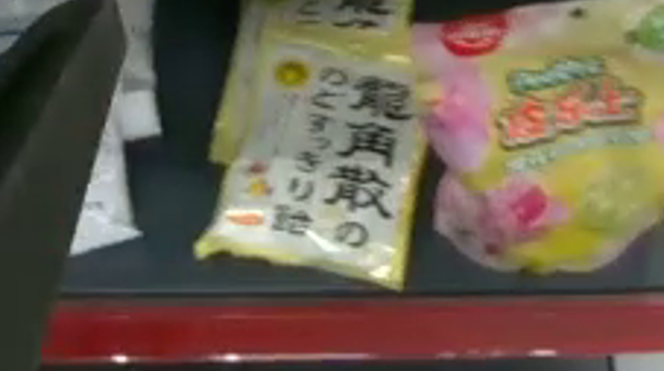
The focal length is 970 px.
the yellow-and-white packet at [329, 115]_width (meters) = 0.117
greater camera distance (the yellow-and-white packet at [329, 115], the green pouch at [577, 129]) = yellow-and-white packet
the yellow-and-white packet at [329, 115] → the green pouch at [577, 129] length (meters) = 0.195
